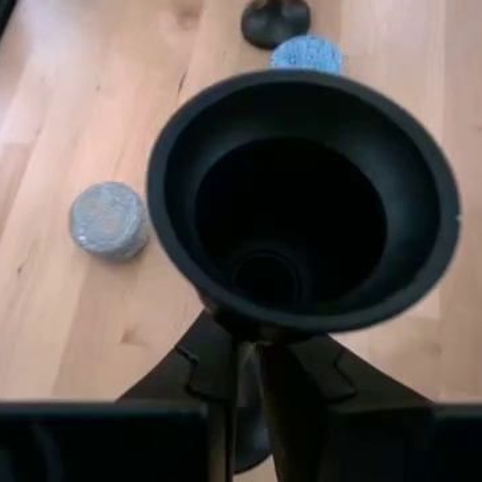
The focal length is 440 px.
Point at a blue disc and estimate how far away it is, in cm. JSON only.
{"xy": [307, 52], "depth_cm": 36.8}
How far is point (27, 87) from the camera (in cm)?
46.2
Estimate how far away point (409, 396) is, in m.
0.061
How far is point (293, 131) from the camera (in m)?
0.076
